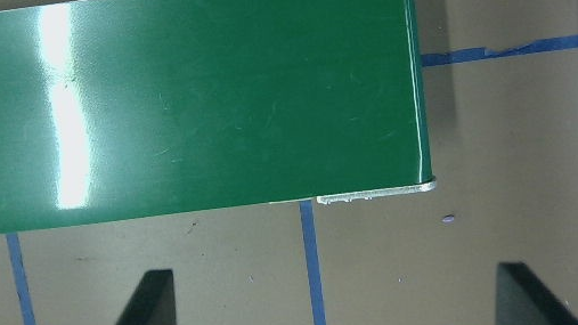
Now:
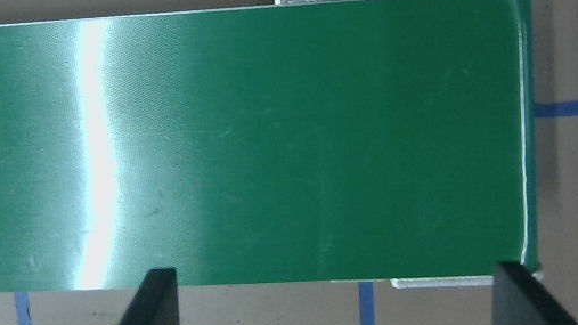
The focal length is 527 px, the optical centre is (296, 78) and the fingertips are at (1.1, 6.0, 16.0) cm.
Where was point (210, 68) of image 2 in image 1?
[156, 38]
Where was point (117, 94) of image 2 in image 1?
[80, 63]
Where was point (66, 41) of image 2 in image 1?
[33, 24]
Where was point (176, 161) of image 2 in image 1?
[134, 114]
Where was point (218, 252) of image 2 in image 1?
[171, 186]
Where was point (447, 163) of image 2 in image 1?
[354, 101]
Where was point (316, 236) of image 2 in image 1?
[250, 168]
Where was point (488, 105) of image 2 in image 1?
[383, 52]
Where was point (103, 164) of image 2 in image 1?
[70, 121]
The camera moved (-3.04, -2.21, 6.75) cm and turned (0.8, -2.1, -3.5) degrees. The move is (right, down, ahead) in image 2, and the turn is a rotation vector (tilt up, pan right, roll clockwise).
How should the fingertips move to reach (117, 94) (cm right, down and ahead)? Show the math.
In image 1: (80, 63)
Lens distortion: small
Without the rotation = (80, 63) rotated by (-0.8, 2.1, 3.5) degrees = (103, 58)
Parallax in y = 58 - 94 = -36 px
Pixels from centre = 58 - 78 = -20 px
Depth = (focal length * move down - pixels from centre * move ahead) / parallax = (527 * (-2.21) - (-20) * 6.75) / (-36) = (-1164.67 - (-135)) / (-36) = -1029.67 / (-36) = 28.6 cm
Right of the camera = (x - centre x) * depth / focal length = (117 - 296) * 28.6 / 527 = -9.7 cm
Down from the camera = (y - centre y) * depth / focal length = (94 - 78) * 28.6 / 527 = 0.9 cm
From the fingertips = (right, down, depth) - fingertips = (-9.7, 0.9, 28.6) - (1.1, 6.0, 16.0) = (-10.8, -5.1, 12.6) cm
Between the fingers? no
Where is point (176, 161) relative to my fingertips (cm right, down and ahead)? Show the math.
In image 1: (134, 114)
Lens distortion: small
Without the rotation = (134, 114) rotated by (-0.8, 2.1, 3.5) degrees = (153, 112)
Parallax in y = 112 - 161 = -49 px
Pixels from centre = 112 - 78 = 34 px
Depth = (focal length * move down - pixels from centre * move ahead) / parallax = (527 * (-2.21) - 34 * 6.75) / (-49) = (-1164.67 - 229.5) / (-49) = -1394.17 / (-49) = 28.5 cm
Right of the camera = (x - centre x) * depth / focal length = (176 - 296) * 28.5 / 527 = -6.5 cm
Down from the camera = (y - centre y) * depth / focal length = (161 - 78) * 28.5 / 527 = 4.5 cm
From the fingertips = (right, down, depth) - fingertips = (-6.5, 4.5, 28.5) - (1.1, 6.0, 16.0) = (-7.6, -1.5, 12.5) cm
Between the fingers? no
